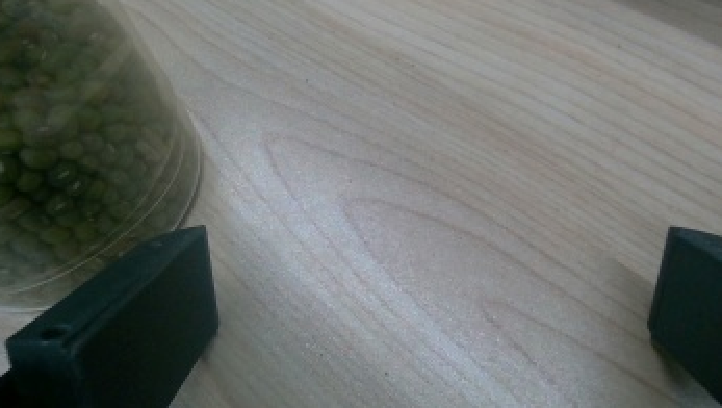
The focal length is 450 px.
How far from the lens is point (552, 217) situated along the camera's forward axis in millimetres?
111

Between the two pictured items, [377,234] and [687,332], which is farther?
[377,234]

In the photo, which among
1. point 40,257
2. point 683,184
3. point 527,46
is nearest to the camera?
point 40,257

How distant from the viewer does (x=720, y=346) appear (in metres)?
0.066

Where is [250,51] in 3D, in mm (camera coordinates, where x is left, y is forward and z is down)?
(35, 148, -49)

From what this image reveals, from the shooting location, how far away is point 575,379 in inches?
3.64

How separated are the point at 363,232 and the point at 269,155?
36mm

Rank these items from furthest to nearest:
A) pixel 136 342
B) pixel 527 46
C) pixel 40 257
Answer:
pixel 527 46
pixel 40 257
pixel 136 342

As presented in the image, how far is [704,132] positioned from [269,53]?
131 millimetres

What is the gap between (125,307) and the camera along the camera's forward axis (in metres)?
0.063

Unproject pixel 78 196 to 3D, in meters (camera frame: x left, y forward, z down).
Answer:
(0.053, 0.089, -0.001)

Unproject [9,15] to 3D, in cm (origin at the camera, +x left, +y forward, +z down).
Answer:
(5.5, 7.6, -3.0)

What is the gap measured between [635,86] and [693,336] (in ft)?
0.281

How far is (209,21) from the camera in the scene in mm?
156

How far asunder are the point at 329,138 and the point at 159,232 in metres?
0.050

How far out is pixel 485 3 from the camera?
151 mm

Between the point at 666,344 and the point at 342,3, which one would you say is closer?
the point at 666,344

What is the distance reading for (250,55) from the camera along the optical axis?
0.147 meters

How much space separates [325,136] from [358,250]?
3.6cm

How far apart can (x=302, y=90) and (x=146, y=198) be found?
56 millimetres

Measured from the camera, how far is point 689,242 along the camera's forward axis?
71mm

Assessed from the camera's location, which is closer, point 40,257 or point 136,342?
point 136,342

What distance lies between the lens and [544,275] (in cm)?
10.4
